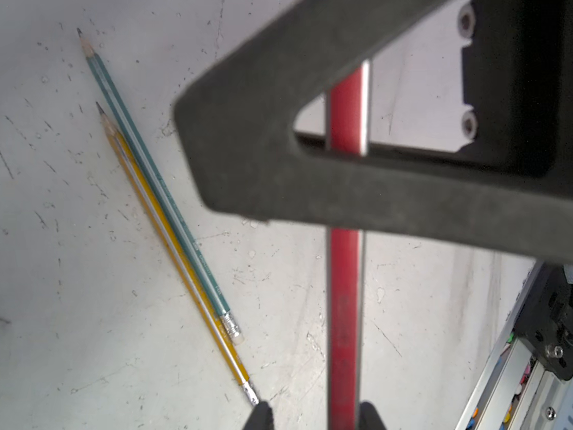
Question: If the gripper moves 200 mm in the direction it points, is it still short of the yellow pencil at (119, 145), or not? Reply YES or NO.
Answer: NO.

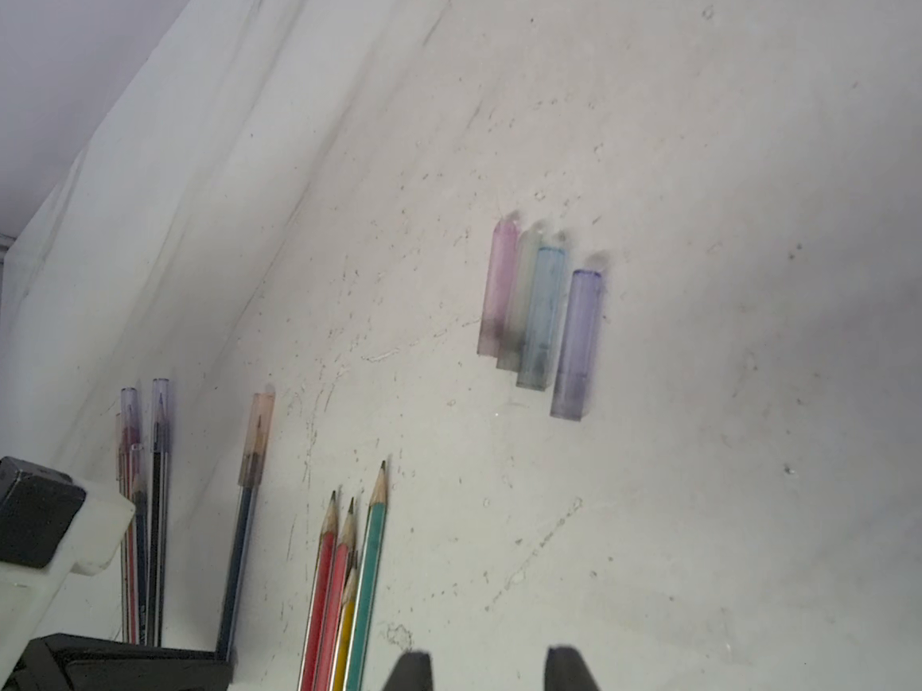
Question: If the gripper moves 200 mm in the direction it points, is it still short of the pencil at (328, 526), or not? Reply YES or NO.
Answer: NO.

